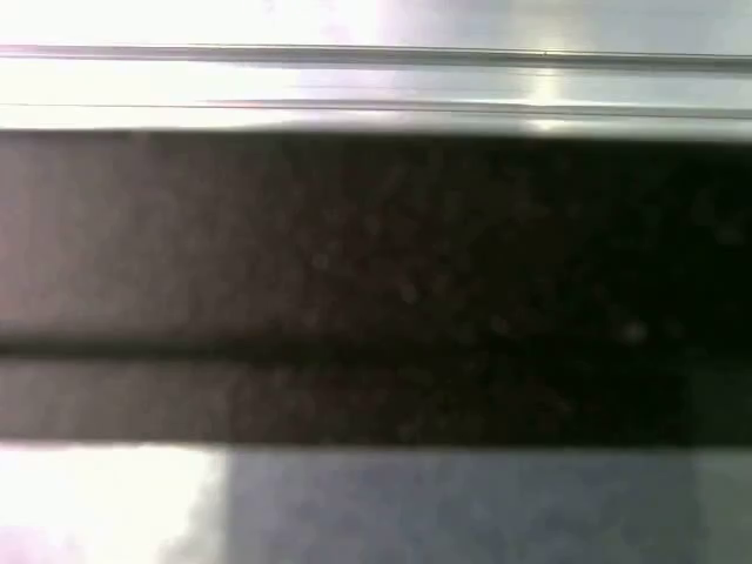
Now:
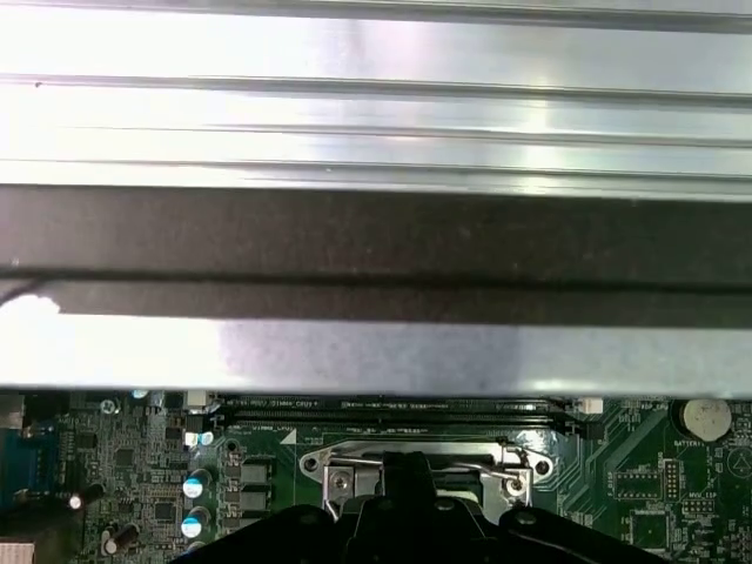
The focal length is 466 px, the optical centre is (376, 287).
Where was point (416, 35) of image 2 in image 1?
out of view
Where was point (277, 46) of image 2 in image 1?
out of view
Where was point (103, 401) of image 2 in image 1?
out of view
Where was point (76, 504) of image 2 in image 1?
out of view
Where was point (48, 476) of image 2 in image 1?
out of view
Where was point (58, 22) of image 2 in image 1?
out of view
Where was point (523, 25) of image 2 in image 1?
out of view
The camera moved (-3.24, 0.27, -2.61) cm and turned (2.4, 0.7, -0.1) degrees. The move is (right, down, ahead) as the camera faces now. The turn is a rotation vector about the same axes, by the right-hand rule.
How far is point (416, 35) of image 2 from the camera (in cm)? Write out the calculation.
Match in image 1: out of view, so can't triangulate
Depth ≈ 21.7 cm
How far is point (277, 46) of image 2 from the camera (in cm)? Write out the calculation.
Match in image 1: out of view, so can't triangulate
Depth ≈ 21.4 cm
